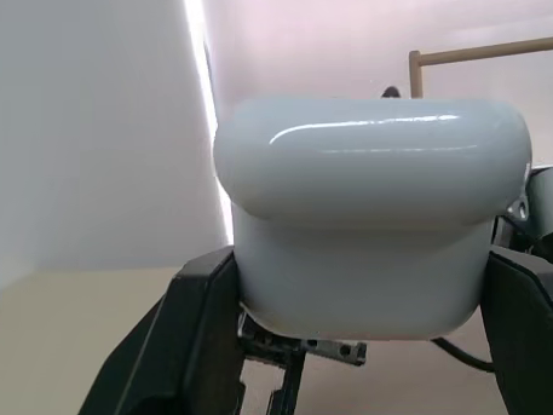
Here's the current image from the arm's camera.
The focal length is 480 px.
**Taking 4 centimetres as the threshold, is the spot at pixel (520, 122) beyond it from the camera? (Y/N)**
Y.

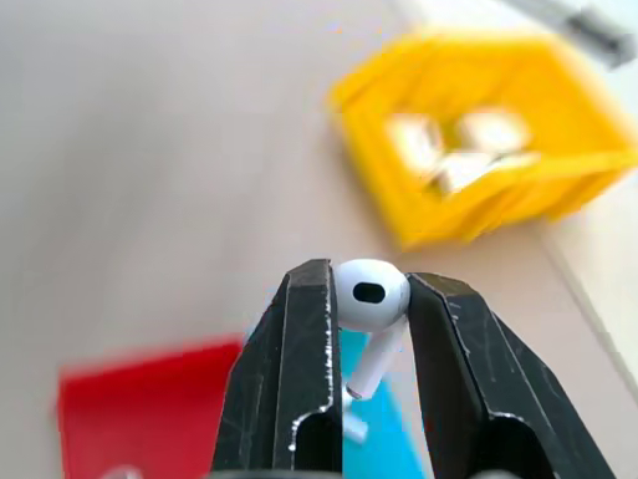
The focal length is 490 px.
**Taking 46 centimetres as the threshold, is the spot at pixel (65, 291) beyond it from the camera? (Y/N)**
N.

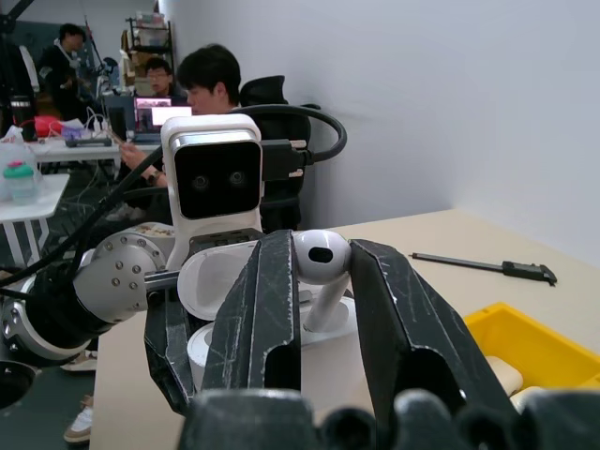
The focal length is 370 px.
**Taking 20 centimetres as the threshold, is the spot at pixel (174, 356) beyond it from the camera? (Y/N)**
N.

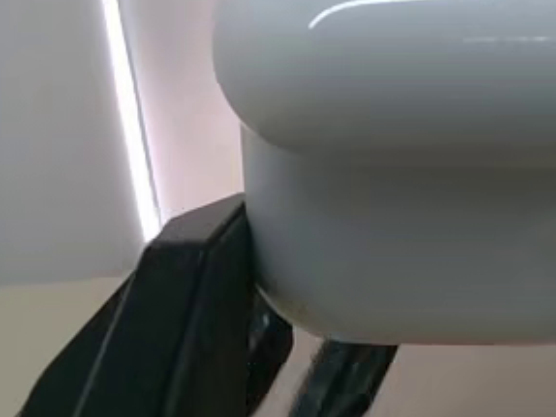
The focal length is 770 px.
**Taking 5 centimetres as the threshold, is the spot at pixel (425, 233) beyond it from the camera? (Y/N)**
Y.

